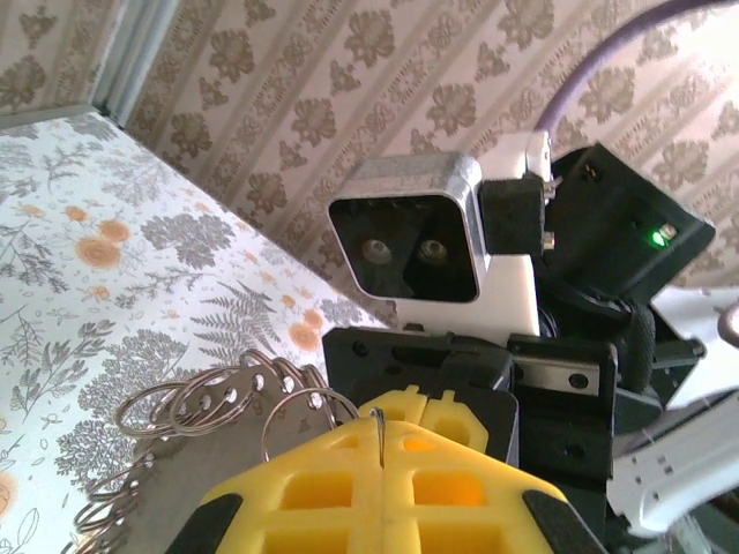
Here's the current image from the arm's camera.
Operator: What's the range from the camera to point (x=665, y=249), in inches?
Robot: roughly 7.6 inches
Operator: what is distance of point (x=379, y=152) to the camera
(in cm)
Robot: roughly 64.7 centimetres
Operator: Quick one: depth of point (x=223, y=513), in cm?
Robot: roughly 5.9 centimetres
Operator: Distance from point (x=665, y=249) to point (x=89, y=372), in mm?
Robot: roughly 402 millimetres
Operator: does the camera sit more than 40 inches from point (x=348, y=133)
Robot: no
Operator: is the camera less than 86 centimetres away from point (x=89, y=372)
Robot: yes
